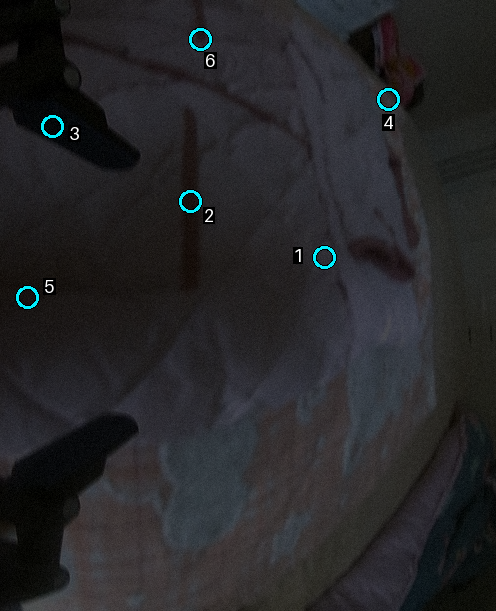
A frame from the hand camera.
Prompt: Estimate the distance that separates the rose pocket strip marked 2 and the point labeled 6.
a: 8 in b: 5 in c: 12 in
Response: a

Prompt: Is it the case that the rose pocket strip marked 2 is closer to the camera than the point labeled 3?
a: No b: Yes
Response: a

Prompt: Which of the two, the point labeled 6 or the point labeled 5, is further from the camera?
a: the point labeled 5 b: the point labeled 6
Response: b

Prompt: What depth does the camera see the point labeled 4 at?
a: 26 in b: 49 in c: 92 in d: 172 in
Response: a

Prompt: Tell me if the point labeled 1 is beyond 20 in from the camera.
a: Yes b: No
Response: b

